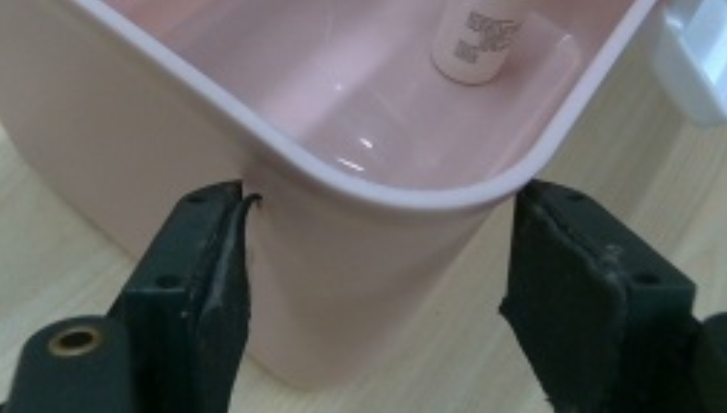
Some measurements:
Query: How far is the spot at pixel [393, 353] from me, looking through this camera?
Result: 7.8 inches
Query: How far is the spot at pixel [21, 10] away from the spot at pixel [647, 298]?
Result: 4.0 inches
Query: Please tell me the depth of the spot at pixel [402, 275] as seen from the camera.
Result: 3.9 inches
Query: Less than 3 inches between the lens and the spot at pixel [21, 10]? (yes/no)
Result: no
